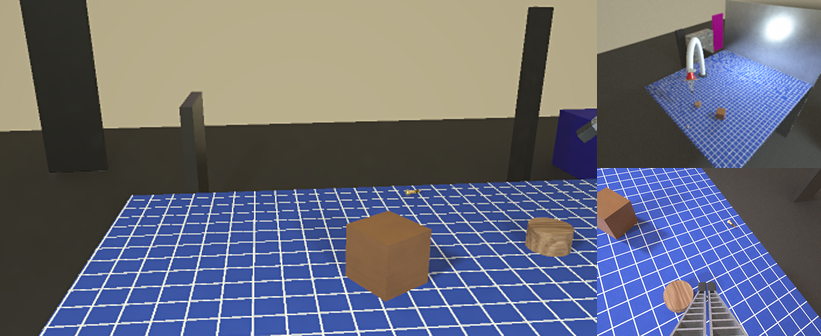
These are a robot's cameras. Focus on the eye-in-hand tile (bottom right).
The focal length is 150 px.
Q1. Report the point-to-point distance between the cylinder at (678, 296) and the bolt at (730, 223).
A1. 21 centimeters

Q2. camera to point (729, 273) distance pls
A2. 31 centimeters

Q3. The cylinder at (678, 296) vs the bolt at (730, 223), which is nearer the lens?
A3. the cylinder

